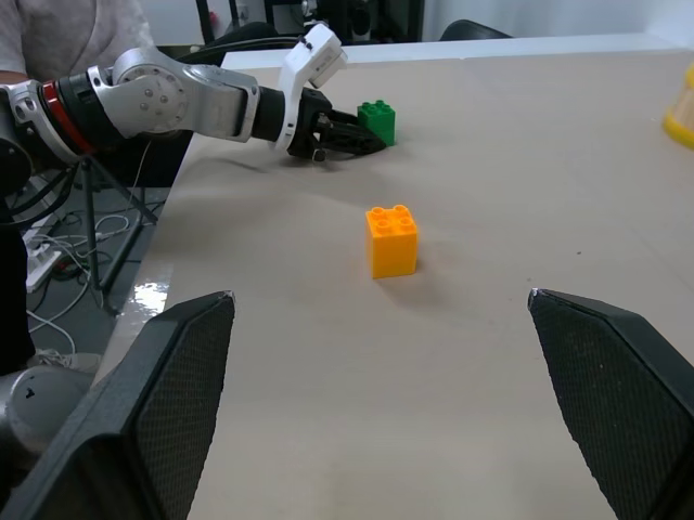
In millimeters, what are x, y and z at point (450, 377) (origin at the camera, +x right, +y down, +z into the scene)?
(60, 65, 234)

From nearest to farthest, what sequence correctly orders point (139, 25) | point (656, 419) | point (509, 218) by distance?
point (656, 419) → point (509, 218) → point (139, 25)

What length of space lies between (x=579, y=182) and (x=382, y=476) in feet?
1.087

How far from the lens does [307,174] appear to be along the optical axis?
1.357ft

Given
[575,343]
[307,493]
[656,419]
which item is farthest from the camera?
[307,493]

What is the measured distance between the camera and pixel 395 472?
7.70 inches

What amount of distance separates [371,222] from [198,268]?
131mm

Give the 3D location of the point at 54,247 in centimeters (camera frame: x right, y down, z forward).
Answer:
(-97.4, -4.2, 144.3)

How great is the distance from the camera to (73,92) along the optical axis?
1.078ft

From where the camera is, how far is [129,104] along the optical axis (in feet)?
1.098

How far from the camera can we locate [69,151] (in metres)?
0.342

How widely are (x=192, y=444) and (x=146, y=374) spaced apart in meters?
0.018

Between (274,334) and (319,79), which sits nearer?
(274,334)

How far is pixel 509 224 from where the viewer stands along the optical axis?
341 millimetres

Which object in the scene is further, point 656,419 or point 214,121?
point 214,121

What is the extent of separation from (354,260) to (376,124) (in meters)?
0.191

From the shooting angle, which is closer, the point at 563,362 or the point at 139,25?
the point at 563,362

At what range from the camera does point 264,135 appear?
1.332ft

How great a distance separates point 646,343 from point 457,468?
15.0 cm

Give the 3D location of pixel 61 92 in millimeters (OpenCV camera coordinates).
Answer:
(-218, -130, 329)

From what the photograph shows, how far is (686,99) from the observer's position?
433mm

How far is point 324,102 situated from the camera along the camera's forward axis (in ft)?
1.340

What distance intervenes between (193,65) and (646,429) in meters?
0.391
